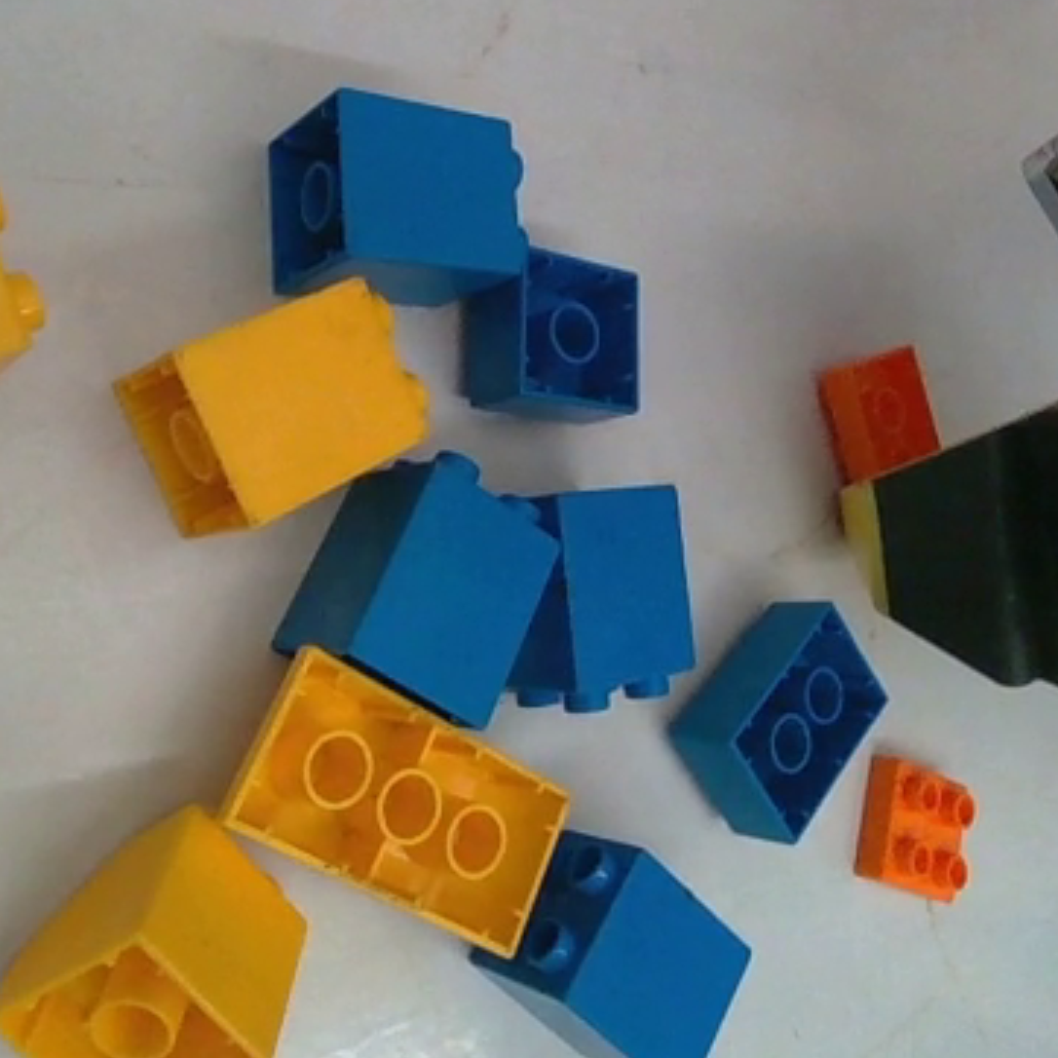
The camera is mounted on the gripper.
End to end, the blue brick near x=767, y=735 spans about 5.2cm.
The physical width of the blue brick near x=767, y=735 comes out to 3.7cm.
Looking through the camera, the blue brick near x=767, y=735 is about 26.1cm away.
The blue lego near x=629, y=968 and the blue brick near x=767, y=735 sit about 6.5cm from each other.
From the look of it, the blue lego near x=629, y=968 is 21.6cm from the camera.
